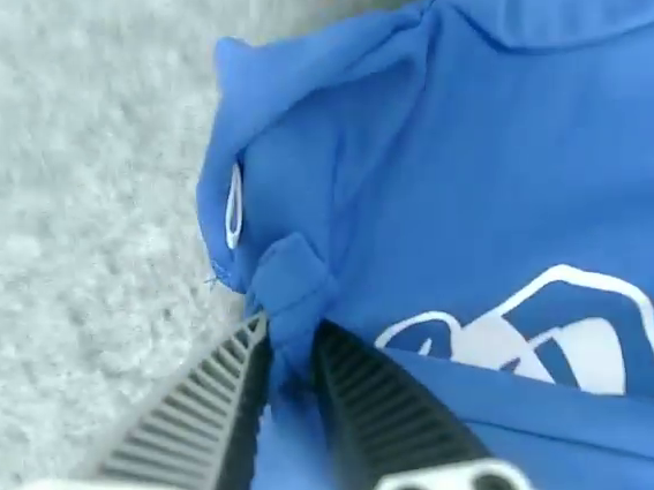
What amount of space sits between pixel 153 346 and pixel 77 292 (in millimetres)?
37

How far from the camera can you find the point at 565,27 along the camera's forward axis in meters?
0.166

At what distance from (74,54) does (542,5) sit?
0.546 feet

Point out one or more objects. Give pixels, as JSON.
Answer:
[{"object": "blue shirt", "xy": [500, 191]}]

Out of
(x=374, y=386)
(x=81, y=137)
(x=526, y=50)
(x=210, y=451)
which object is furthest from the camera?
(x=81, y=137)

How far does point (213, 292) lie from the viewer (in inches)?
8.32

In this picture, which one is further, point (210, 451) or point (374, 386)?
point (374, 386)

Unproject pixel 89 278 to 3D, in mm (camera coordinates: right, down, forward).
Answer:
(-96, 13, 210)

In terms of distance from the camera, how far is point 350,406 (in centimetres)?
10.2

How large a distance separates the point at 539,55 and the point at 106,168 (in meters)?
0.161

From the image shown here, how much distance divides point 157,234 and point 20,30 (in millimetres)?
91

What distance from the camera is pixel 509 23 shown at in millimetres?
167

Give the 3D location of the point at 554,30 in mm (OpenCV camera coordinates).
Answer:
(72, -68, 166)

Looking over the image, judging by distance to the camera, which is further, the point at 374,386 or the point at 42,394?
the point at 42,394

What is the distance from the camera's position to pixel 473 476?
0.076 metres

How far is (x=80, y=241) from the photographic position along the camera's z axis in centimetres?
20.8

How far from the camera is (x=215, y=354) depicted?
4.45 inches

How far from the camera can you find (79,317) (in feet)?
0.699
